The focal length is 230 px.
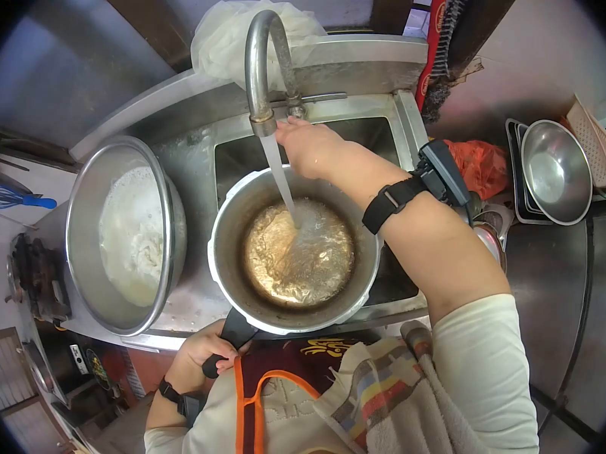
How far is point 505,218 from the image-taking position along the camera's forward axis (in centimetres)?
45.7

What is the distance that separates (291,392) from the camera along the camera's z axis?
210 mm

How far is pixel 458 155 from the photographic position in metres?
0.529

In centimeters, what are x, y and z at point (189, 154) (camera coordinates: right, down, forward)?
(-23.8, -15.4, 43.3)

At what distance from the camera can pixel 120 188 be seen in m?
0.408

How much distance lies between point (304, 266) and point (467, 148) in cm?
56.8

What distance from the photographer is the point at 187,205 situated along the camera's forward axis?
433mm

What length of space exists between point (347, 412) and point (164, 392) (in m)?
0.295

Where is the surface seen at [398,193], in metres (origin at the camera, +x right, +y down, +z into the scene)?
(0.087, -0.031, 0.199)

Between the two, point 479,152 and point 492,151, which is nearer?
point 492,151

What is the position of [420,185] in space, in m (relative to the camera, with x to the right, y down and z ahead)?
(0.110, -0.039, 0.197)

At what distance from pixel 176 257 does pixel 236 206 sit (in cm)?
14.5

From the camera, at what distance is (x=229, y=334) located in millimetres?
297

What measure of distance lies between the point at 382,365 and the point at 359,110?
1.403 feet

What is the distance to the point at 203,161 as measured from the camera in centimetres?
42.8

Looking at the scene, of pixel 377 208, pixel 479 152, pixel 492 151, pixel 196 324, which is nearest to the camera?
pixel 377 208

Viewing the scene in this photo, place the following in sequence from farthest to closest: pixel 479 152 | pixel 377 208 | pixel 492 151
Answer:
pixel 479 152
pixel 492 151
pixel 377 208

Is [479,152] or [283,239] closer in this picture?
[283,239]

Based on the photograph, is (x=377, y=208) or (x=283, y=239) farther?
(x=283, y=239)

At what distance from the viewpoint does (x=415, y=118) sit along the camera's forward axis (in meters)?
0.378

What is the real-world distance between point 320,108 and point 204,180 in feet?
0.879

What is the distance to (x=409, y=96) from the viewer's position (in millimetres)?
383

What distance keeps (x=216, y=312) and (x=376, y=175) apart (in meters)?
0.375
